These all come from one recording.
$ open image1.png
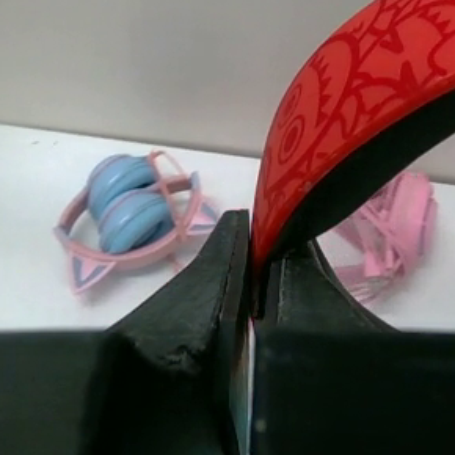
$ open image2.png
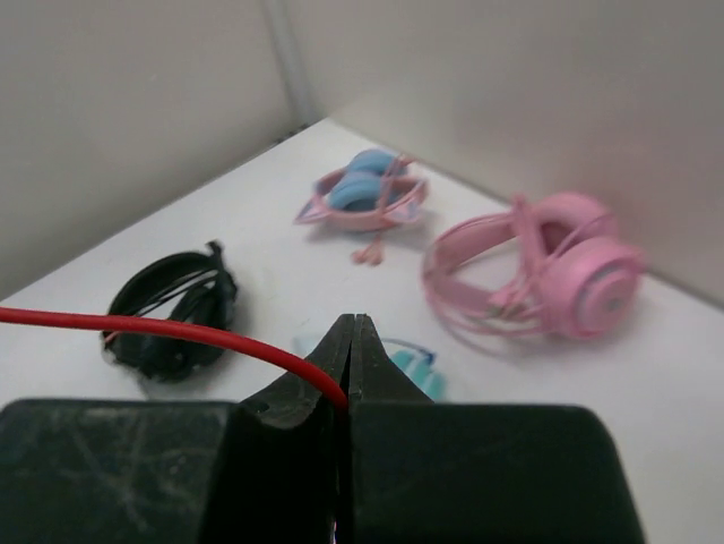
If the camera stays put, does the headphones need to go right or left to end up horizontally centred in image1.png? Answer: right
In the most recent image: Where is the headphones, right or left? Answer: right
